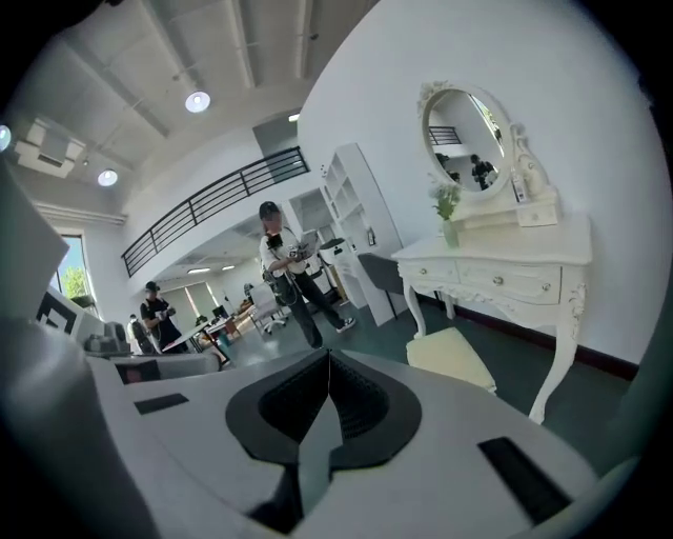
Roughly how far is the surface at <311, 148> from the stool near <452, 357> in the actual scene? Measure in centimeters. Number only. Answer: 369.4
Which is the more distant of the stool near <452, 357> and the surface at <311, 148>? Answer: surface at <311, 148>
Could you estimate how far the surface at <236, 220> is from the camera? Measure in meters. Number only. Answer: 3.401
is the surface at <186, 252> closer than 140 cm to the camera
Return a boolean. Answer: False
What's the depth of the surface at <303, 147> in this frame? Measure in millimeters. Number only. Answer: 3189
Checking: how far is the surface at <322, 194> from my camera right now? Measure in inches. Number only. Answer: 146.7
